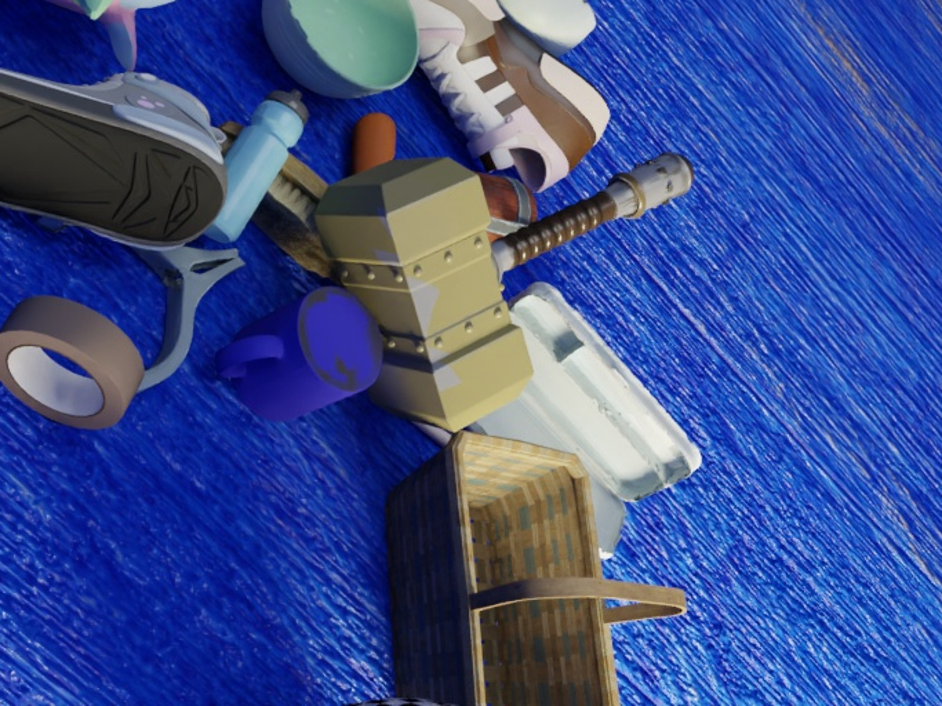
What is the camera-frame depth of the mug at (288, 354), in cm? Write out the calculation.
Edges: (234, 393), (374, 320)
Actual size parallel to the image plane ≈ 11.4 cm
Apparent size = sqrt((374 - 234)^2 + (393 - 320)^2) = 158 px
Focal length ≈ 1270 px
Distance from the camera = focal length * actual size / apparent size = 1270 * 11.4 / 158 = 91.6 cm
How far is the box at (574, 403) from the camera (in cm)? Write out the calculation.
Edges: (511, 300), (689, 476)
Actual size parallel to the image plane ≈ 20.8 cm
Apparent size = sqrt((689 - 511)^2 + (476 - 300)^2) = 250 px
Distance from the camera = focal length * actual size / apparent size = 1270 * 20.8 / 250 = 105.7 cm
